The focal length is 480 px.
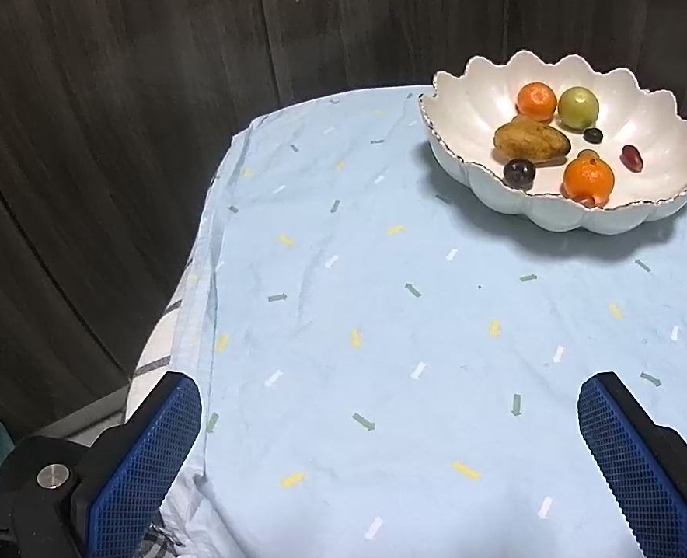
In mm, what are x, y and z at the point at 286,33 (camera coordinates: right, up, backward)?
(-81, 319, -566)

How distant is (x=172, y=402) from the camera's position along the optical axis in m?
0.098

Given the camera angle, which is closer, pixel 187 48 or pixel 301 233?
pixel 301 233

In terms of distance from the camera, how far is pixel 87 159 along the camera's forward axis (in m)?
0.532

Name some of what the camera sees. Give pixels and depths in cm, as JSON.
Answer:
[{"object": "brown oblong fruit", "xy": [531, 142], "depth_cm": 40.9}, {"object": "light blue cloth", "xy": [434, 352], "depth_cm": 31.7}, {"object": "green round fruit", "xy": [578, 107], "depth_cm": 44.2}, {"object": "white scalloped bowl", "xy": [660, 150], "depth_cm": 40.3}]

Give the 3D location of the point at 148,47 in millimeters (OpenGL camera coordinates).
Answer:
(-239, 267, -487)

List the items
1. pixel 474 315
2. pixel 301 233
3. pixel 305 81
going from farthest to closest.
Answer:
pixel 305 81 > pixel 301 233 > pixel 474 315

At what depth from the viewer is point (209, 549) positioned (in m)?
0.224

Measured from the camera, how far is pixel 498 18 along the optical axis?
0.716 metres

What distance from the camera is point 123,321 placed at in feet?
2.336

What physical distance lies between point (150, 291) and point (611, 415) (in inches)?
28.17

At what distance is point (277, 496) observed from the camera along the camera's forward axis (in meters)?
0.258

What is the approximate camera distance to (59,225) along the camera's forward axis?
1.839 feet

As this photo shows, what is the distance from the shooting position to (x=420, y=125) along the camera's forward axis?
519 mm

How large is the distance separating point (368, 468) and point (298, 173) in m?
0.305

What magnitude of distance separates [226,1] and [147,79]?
5.32 inches

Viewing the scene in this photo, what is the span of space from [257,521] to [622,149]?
0.464 meters

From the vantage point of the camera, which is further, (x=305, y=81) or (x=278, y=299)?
(x=305, y=81)
